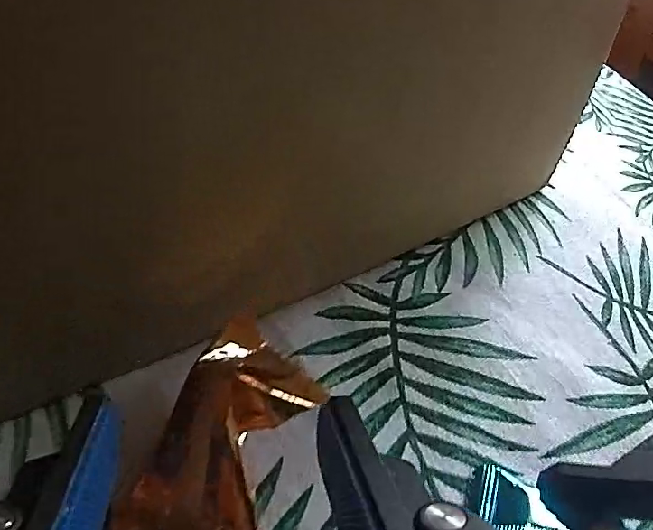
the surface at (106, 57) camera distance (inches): 3
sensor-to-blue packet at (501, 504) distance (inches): 5
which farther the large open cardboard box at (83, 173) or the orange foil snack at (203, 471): orange foil snack
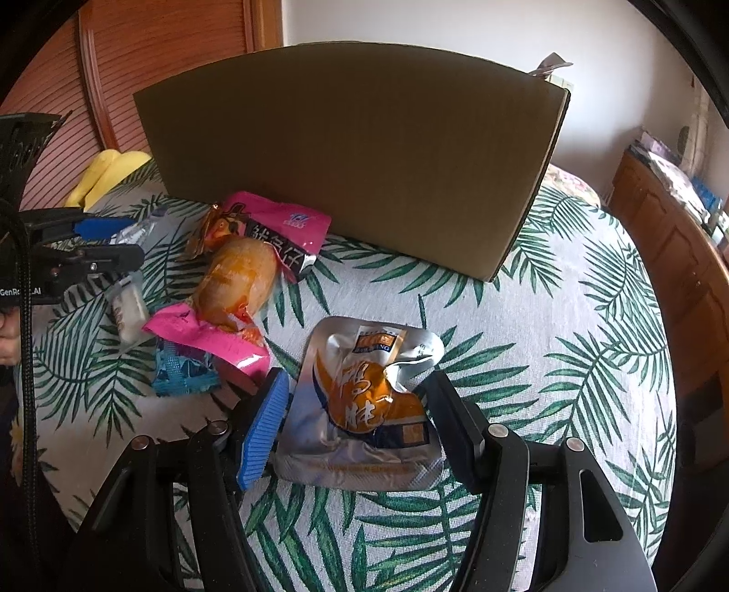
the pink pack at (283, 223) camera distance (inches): 6
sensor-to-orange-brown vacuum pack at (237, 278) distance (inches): 5
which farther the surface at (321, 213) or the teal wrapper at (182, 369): surface at (321, 213)
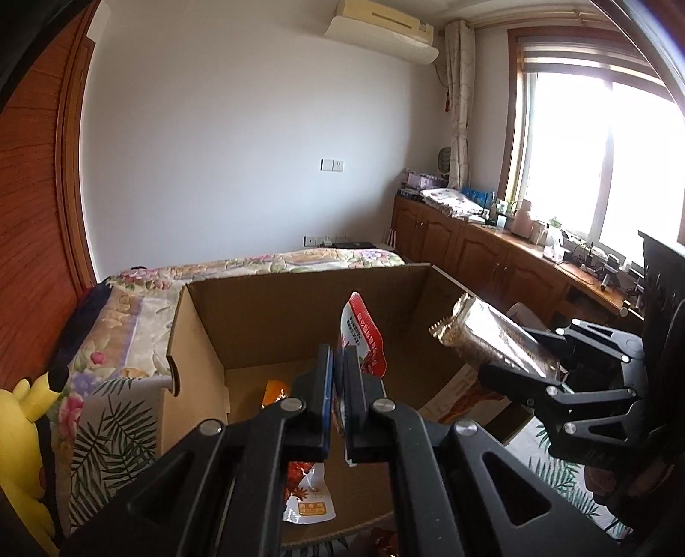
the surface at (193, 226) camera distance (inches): 64
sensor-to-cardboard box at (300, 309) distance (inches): 12
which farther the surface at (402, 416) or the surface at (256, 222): surface at (256, 222)
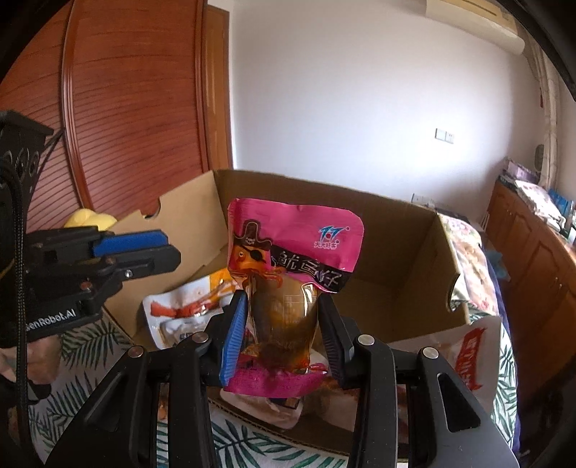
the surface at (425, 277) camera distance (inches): 7
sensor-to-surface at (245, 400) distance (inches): 6
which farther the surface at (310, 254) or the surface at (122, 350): surface at (122, 350)
